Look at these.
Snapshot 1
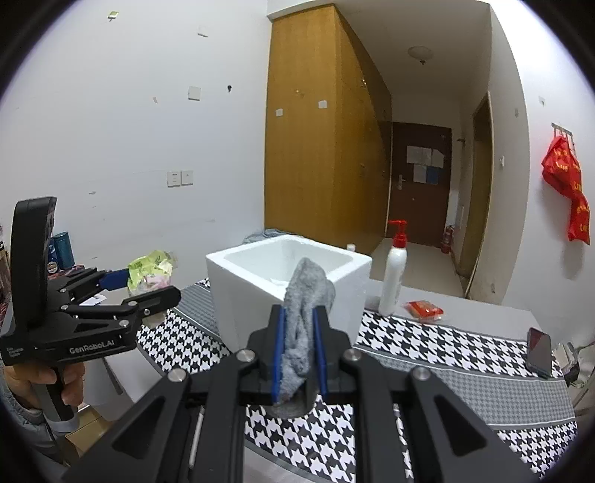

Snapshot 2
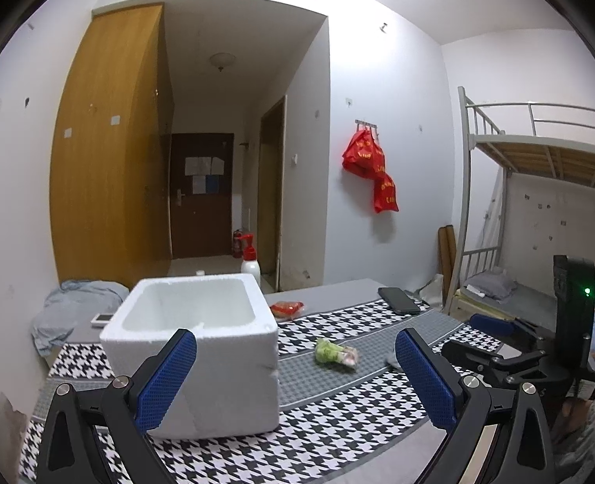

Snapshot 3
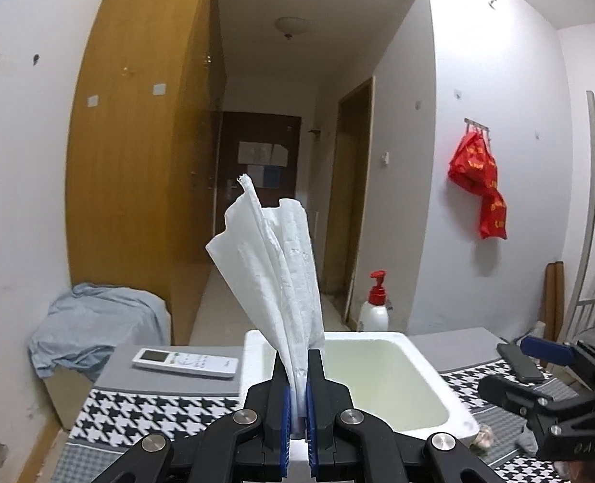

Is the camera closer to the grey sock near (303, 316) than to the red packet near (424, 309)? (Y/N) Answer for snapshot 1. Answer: Y
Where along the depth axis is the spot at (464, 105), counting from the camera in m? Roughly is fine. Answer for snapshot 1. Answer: 2.1 m
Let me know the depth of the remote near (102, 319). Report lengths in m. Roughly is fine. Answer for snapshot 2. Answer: 0.4 m
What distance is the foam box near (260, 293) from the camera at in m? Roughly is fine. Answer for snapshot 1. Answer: 0.2 m
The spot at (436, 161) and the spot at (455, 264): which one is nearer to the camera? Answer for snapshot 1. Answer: the spot at (455, 264)
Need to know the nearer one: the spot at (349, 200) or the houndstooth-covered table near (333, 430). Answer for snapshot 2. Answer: the houndstooth-covered table near (333, 430)
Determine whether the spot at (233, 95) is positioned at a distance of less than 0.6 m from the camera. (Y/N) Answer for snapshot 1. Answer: N
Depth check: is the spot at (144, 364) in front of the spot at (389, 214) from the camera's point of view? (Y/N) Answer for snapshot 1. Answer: Y
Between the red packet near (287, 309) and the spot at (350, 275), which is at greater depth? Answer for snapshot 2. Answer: the spot at (350, 275)
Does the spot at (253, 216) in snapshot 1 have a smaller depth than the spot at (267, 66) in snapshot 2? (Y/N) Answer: Y
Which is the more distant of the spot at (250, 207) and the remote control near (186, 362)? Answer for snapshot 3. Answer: the remote control near (186, 362)
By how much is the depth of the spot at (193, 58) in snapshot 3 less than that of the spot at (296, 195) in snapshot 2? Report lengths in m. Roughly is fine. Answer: 0.6 m
